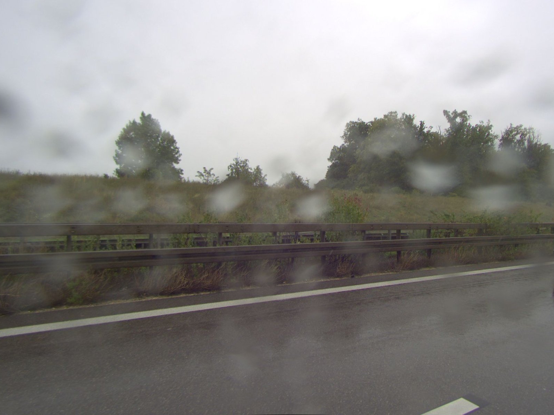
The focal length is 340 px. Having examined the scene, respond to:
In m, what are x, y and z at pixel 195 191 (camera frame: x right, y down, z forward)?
(-8.58, -1.67, 36.46)

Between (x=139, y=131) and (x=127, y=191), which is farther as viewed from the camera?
(x=139, y=131)

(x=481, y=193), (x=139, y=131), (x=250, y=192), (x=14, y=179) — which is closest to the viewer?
(x=14, y=179)

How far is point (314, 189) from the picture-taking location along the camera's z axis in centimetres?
4672

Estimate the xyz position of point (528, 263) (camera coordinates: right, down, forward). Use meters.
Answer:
(6.62, 1.41, 8.67)

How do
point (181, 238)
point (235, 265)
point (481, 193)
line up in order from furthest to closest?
point (481, 193) > point (235, 265) > point (181, 238)

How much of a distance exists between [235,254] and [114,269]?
2452mm

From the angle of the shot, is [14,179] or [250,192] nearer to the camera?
[14,179]

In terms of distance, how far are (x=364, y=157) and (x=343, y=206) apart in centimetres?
7179

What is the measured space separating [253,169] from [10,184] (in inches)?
963

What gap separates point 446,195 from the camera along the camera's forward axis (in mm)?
60653

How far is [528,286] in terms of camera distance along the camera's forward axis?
857 cm

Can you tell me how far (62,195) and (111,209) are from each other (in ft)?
14.6

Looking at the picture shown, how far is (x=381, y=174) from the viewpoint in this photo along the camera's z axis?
7334cm

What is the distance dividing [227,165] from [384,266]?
6580 centimetres

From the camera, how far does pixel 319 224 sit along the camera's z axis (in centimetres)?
820

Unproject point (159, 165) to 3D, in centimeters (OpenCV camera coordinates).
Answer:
(-1617, -558, 4780)

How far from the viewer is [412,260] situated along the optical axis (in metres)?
9.02

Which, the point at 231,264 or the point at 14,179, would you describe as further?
the point at 14,179

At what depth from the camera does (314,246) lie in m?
7.92

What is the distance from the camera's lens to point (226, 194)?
124 feet

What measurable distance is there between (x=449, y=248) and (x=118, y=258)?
9013 mm

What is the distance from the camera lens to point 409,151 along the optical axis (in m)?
67.4
